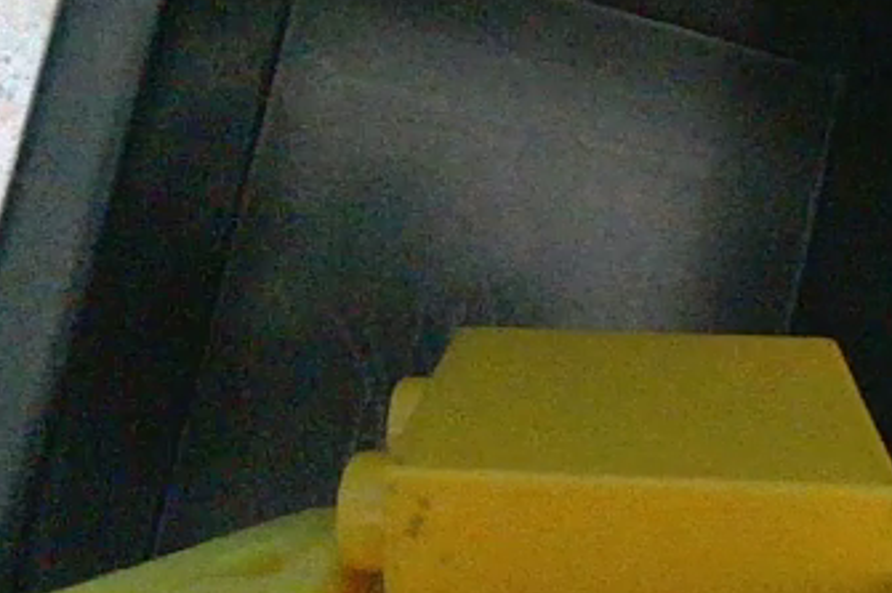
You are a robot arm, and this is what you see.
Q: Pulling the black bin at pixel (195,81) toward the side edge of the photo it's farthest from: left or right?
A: right
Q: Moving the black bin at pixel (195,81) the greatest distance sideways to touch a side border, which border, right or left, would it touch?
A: right
